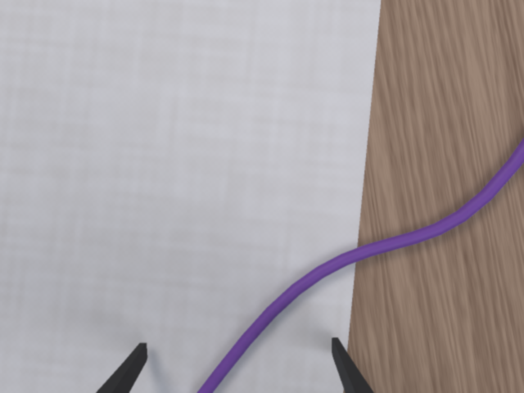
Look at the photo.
Which horizontal and vertical shift centers the end effector on the spot at pixel (22, 148)? No need to be exact. Answer: 10cm to the left, then 9cm up
Move the end effector until it points at the spot at pixel (426, 76) — how far in each direction, sideways and vertical? No need to be exact. Answer: 8cm to the right, then 12cm up
What's the straight-line gap from fingertip to the spot at pixel (317, 17)? No need to be exact. Answer: about 15cm
